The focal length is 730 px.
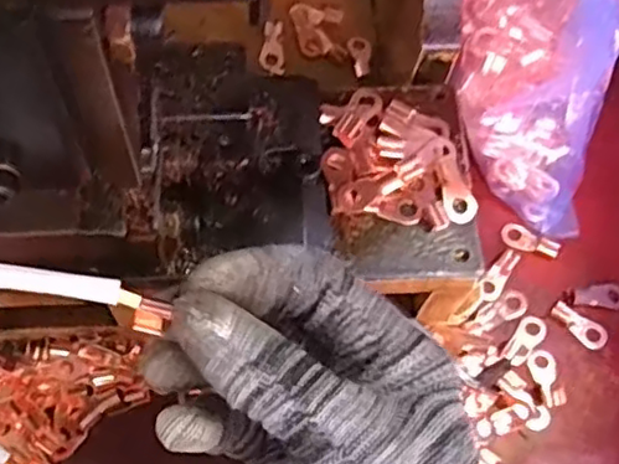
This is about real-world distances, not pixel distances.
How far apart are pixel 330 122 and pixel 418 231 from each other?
0.176ft

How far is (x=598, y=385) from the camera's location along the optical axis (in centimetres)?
32.1

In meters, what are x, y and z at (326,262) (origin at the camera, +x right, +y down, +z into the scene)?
(0.004, 0.009, 0.213)

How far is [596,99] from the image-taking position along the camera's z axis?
354 millimetres

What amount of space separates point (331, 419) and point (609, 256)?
21.4cm

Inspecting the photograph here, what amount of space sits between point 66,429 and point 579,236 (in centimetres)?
24.4

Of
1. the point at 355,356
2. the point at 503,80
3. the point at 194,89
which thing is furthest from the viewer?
the point at 503,80

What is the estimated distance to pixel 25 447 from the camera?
282mm

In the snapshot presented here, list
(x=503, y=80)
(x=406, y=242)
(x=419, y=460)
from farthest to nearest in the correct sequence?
(x=503, y=80) → (x=406, y=242) → (x=419, y=460)

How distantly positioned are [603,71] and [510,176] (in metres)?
0.060

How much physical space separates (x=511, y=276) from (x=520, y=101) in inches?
3.11

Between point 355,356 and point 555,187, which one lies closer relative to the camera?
point 355,356

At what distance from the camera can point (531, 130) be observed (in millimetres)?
350

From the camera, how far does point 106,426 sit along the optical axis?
0.970 feet

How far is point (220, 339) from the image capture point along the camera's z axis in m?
0.182

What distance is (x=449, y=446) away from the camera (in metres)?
0.191

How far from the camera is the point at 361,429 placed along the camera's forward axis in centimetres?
18.0

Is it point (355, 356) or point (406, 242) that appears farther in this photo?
point (406, 242)

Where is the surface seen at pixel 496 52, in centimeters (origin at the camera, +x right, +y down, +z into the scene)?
(8.2, -7.8, 34.5)

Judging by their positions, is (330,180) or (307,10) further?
(307,10)

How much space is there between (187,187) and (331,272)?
3.06 inches

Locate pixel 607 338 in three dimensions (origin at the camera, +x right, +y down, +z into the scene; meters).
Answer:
(0.127, 0.047, 0.329)

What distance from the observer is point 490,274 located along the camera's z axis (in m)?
0.337
